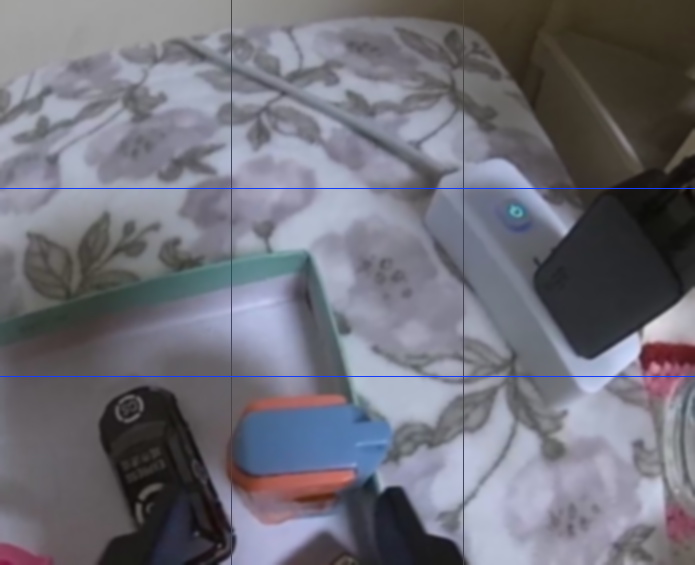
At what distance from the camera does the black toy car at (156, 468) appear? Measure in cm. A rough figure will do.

13 cm.

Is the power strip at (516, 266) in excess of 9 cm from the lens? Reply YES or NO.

YES.

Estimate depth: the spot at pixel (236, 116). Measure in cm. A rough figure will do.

I'd estimate 26 cm.

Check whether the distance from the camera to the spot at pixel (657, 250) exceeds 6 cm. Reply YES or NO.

YES.

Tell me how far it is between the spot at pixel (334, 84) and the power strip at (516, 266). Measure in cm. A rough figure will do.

Around 17 cm, point to point.

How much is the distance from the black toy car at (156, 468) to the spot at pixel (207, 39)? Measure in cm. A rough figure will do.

Best guess: 30 cm.

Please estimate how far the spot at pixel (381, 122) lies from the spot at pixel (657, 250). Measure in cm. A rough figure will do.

roughly 18 cm

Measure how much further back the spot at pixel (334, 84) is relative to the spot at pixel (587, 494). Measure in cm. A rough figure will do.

It's 11 cm deeper.

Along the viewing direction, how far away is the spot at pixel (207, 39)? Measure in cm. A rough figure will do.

Roughly 30 cm.

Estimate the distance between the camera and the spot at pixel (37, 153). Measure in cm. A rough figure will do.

The depth is 24 cm.

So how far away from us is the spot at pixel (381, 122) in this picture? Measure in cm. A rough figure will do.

Maybe 27 cm.

